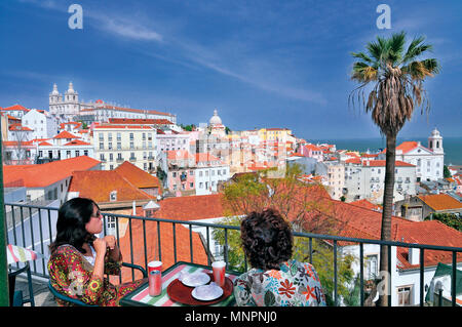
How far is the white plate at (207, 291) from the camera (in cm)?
161.0
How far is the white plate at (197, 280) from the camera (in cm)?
176.8
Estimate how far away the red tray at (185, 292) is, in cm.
165.4
